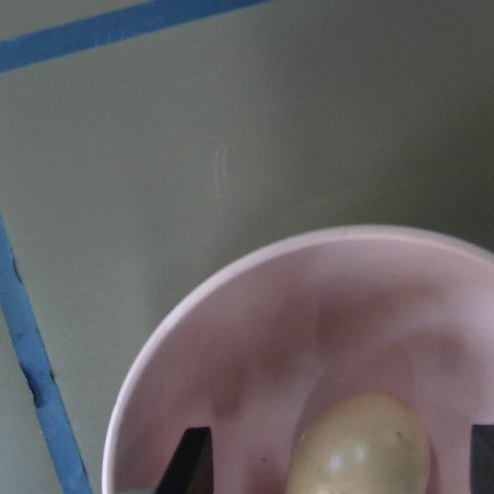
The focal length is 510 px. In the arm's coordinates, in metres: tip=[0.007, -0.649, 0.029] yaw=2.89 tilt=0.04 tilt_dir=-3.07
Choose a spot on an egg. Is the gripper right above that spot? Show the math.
Egg: at (361, 459)
Spot straight below the gripper: (339, 445)
Offset right in the image ≈ 0.005 m
Offset up in the image ≈ -0.001 m
Image right, in the arm's axes = (cos(yaw), sin(yaw)) = (cos(2.89), sin(2.89)) = (-0.969, 0.249)
Image up, in the arm's axes = (-sin(yaw), cos(yaw)) = (-0.249, -0.969)
Move = offset right · image right + offset up · image up = 0.005 · (-0.969, 0.249) + (-0.001) · (-0.249, -0.969) = (-0.005, 0.002) m
New position = tip + move = (0.007, -0.649) + (-0.005, 0.002) = (0.002, -0.647) m
Length of the move = √((-0.005)² + 0.002²) = 0.005 m
Lined up (within 0.02 m)? 0.005 < 0.02, so yes
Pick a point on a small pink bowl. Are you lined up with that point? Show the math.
Small pink bowl: at (222, 327)
Spot straight below the gripper: (339, 445)
Offset right in the image ≈ -0.035 m
Offset up in the image ≈ 0.041 m
Image right, in the arm's axes = (cos(yaw), sin(yaw)) = (cos(2.89), sin(2.89)) = (-0.969, 0.249)
Image up, in the arm's axes = (-sin(yaw), cos(yaw)) = (-0.249, -0.969)
Move = offset right · image right + offset up · image up = -0.035 · (-0.969, 0.249) + 0.041 · (-0.249, -0.969) = (0.024, -0.048) m
New position = tip + move = (0.007, -0.649) + (0.024, -0.048) = (0.031, -0.697) m
Length of the move = √(0.024² + (-0.048)²) = 0.054 m
Lined up (within 0.02 m)? 0.054 ≥ 0.02, so no
